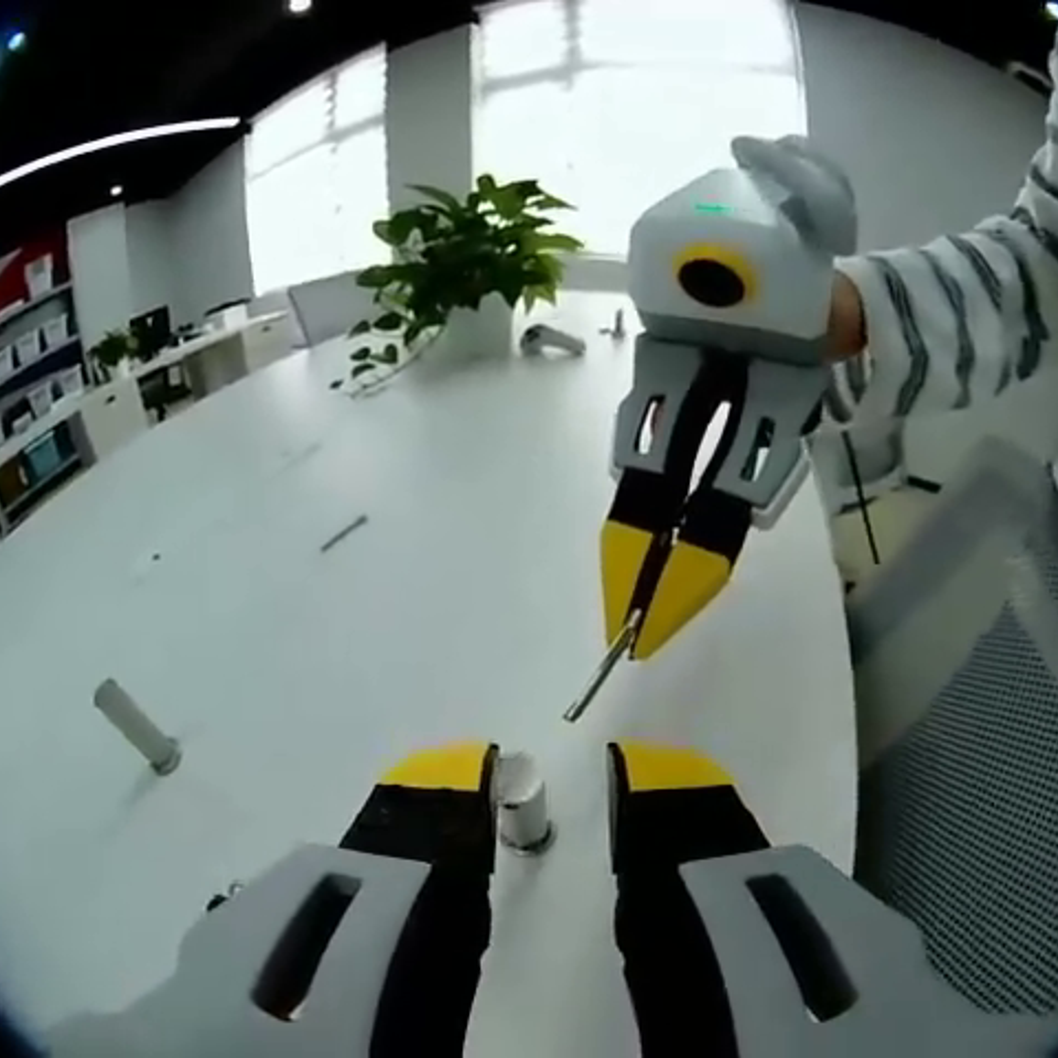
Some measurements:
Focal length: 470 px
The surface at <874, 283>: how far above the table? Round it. It's 21 cm up.
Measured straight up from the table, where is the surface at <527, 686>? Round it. Its height is 0 cm.
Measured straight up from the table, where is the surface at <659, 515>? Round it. Its height is 12 cm.
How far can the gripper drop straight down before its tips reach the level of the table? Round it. I'd estimate 10 cm.
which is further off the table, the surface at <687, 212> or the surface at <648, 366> It's the surface at <687, 212>.
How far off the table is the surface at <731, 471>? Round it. Its height is 14 cm.
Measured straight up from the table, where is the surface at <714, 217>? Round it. It's 22 cm up.
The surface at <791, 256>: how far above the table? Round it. It's 22 cm up.
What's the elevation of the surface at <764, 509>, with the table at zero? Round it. Its height is 13 cm.
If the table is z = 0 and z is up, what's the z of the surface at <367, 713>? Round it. It's 0 cm up.
